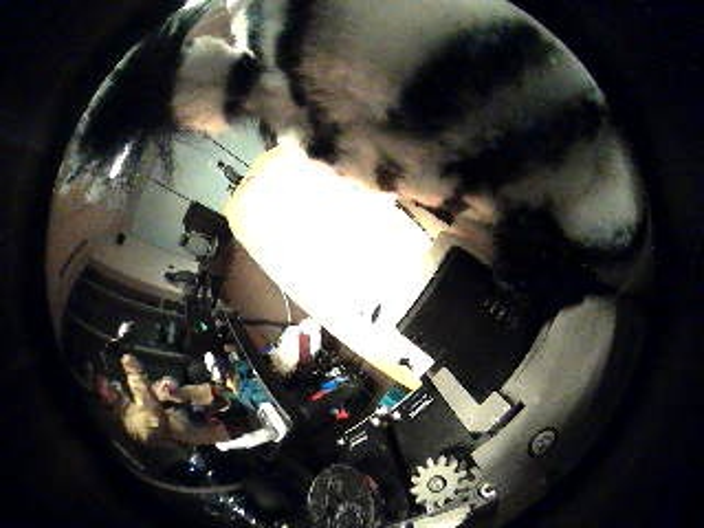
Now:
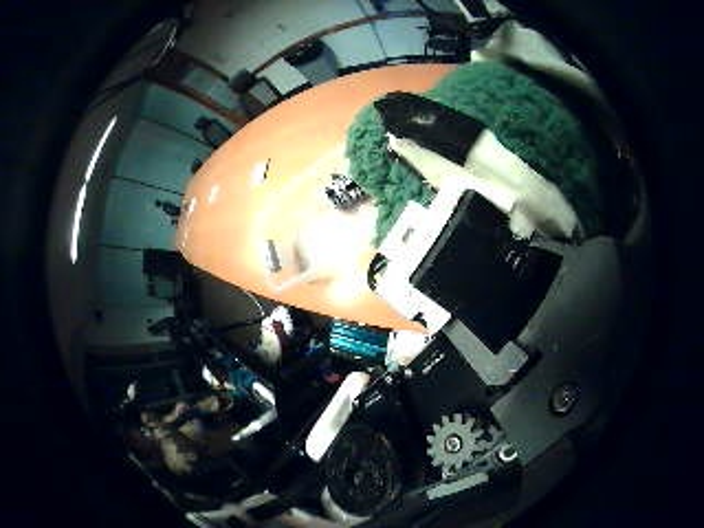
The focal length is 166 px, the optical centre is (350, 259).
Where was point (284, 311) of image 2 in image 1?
[316, 328]
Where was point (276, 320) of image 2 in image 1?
[304, 333]
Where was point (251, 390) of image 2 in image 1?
[258, 407]
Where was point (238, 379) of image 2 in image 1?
[247, 390]
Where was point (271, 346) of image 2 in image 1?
[288, 356]
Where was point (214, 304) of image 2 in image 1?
[240, 280]
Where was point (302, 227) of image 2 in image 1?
[399, 267]
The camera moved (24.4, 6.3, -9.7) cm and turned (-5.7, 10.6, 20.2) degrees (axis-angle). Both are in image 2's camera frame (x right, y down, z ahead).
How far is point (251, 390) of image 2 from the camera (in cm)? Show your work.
Match in image 1: (258, 407)
Lens distortion: too large to triangulate
Estimated depth ≈ 63.8 cm
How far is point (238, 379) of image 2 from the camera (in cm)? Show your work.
Match in image 1: (247, 390)
Lens distortion: too large to triangulate
Estimated depth ≈ 64.3 cm
